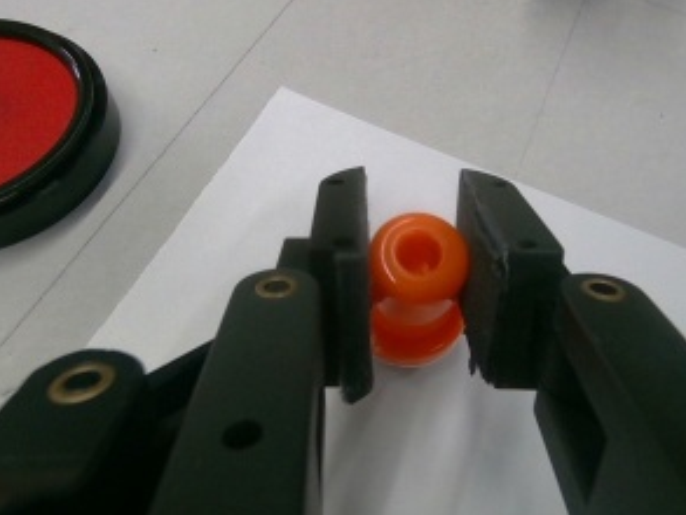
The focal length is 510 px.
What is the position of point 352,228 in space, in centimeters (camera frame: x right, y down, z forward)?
(0.2, -0.5, 8.2)

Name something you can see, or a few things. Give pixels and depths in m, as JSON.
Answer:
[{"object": "orange stamp", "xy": [417, 321], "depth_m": 0.099}]

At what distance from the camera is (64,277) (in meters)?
0.125

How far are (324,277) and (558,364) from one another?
0.122ft

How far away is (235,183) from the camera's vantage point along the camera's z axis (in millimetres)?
139

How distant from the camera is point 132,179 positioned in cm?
13.9

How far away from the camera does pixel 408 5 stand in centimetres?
17.6

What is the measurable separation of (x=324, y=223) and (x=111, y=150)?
3.30 inches

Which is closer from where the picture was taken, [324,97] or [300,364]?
[300,364]

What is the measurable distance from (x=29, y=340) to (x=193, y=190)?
0.169 feet

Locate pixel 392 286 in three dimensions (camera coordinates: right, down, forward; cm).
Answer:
(0.9, 0.5, 9.4)

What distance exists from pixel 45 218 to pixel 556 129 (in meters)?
0.142

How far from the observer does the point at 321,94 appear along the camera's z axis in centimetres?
15.5

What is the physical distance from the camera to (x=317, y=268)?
79mm

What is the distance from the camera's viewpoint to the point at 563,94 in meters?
0.158

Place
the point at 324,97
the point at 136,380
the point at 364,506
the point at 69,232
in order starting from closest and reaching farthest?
the point at 136,380
the point at 364,506
the point at 69,232
the point at 324,97

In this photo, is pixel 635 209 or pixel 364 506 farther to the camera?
pixel 635 209

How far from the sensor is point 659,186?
0.142 metres
